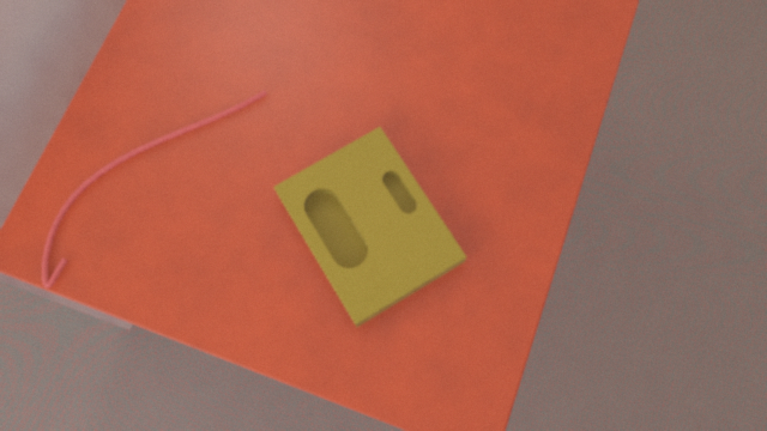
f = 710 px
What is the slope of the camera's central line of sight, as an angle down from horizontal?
approximately 73 deg
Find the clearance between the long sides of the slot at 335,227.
approximately 4.2 cm
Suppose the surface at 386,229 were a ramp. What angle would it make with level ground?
approximately 0 deg
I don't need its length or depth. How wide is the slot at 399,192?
approximately 2.1 cm
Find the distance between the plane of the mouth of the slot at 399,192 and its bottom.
approximately 1.2 cm
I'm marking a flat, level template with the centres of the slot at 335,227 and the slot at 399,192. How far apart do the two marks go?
approximately 8.6 cm
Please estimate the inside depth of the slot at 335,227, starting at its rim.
approximately 1.7 cm
